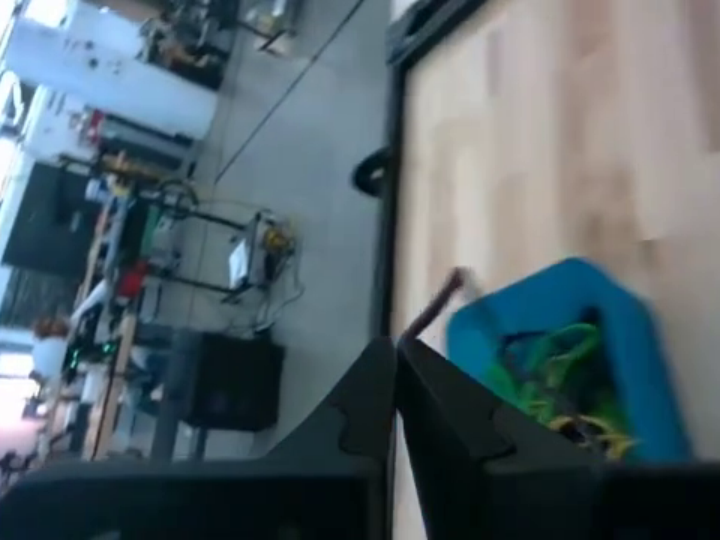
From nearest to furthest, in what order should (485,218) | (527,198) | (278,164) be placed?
(527,198)
(485,218)
(278,164)

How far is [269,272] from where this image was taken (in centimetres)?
339.7

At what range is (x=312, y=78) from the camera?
355.0 centimetres

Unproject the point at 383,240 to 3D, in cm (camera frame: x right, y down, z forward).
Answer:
(2.6, -3.4, 56.2)

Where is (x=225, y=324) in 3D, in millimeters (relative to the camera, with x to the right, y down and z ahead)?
(-991, 403, 3562)

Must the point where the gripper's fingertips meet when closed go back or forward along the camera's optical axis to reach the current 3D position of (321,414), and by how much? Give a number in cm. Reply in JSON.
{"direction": "back", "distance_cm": 4.0}

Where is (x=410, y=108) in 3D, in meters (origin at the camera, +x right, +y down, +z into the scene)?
(0.062, -0.201, 0.607)

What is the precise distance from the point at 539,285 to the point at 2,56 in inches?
205.59

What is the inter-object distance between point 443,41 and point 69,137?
4.870 m

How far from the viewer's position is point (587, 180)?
14.38 inches

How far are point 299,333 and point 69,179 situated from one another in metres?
1.718

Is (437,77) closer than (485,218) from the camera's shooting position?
No

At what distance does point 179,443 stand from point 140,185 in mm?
1679

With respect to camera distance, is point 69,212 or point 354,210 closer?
point 354,210

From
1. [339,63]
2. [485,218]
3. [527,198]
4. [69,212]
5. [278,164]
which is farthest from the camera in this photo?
[278,164]

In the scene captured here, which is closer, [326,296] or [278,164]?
[326,296]

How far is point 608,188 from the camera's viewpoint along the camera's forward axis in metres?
0.349

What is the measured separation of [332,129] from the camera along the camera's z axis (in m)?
3.064

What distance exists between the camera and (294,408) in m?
2.591

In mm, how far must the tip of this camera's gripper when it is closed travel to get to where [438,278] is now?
383

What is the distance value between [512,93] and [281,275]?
2831 mm

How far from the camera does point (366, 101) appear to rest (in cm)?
274.5

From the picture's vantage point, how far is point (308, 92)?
357.4 centimetres

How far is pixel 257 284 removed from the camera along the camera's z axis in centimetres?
340.1

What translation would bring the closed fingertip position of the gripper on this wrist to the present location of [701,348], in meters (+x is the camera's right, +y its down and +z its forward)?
(0.184, 0.024, 0.164)

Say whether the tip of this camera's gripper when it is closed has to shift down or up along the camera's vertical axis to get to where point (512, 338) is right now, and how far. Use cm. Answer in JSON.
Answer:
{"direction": "down", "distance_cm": 2.9}

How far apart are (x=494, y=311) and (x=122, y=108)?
5002mm
